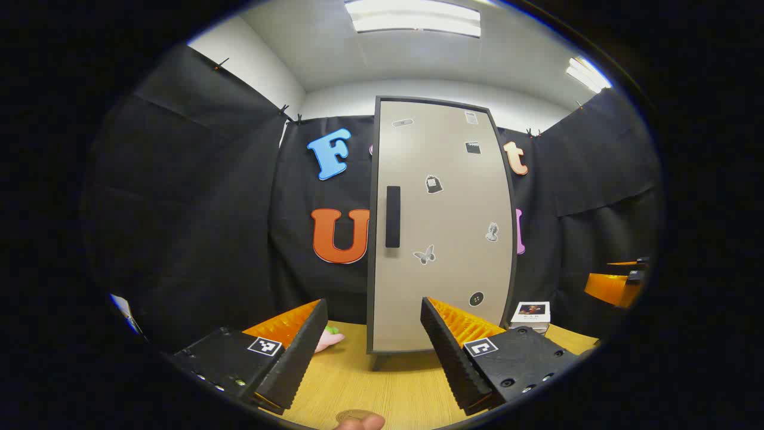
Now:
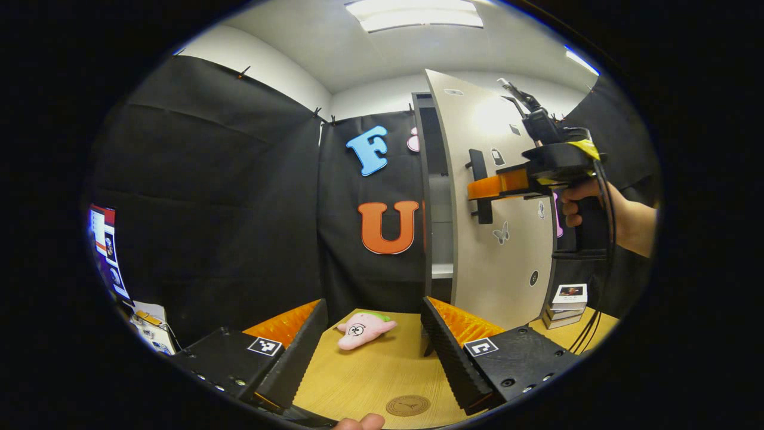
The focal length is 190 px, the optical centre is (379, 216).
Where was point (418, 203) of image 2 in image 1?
[372, 213]
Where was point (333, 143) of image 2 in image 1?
[295, 143]
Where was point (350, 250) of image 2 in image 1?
[301, 257]
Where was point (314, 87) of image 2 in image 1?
[289, 84]
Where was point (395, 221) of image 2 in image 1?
[348, 230]
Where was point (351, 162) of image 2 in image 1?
[310, 165]
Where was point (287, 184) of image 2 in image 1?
[242, 183]
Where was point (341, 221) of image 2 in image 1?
[293, 226]
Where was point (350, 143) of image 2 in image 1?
[311, 145]
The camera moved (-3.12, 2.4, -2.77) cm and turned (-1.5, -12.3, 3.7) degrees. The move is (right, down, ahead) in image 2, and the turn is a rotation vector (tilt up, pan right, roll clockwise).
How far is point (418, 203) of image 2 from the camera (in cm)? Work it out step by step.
Match in image 1: (372, 213)
Lens distortion: small
With the camera's turn undone = (372, 213) rotated by (1.5, 12.3, -3.7) degrees = (413, 207)
Shift in x = 413 - 418 = -5 px, too small to triangulate
Depth by eye ≈ 93.6 cm
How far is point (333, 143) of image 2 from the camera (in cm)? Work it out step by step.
Match in image 1: (295, 143)
Lens distortion: too large to triangulate
Depth by eye ≈ 115.2 cm
